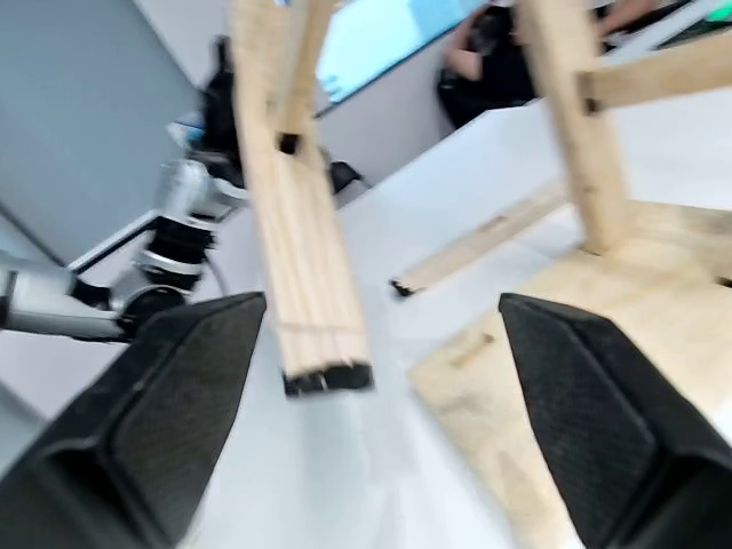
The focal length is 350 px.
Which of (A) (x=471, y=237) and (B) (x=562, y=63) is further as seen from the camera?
(A) (x=471, y=237)

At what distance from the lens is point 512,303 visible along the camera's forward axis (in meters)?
0.094

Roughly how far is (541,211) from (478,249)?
77 mm

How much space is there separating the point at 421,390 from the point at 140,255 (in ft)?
1.044

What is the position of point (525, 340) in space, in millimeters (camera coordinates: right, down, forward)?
(39, 12, 88)

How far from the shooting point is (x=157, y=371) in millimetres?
57

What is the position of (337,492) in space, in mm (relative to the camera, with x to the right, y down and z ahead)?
(-22, 134, 233)

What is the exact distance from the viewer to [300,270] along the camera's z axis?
169 mm

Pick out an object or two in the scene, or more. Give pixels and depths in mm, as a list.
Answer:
- board (475, 418): 218 mm

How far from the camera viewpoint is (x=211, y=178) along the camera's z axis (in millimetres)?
330

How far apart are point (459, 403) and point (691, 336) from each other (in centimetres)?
13.0

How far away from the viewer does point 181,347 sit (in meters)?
0.062

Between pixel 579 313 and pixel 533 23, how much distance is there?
217mm

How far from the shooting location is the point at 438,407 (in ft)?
0.780

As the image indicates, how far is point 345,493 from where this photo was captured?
229 mm

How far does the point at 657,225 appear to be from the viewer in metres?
0.252

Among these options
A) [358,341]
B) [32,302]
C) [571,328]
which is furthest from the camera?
[32,302]

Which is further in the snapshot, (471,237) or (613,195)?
(471,237)
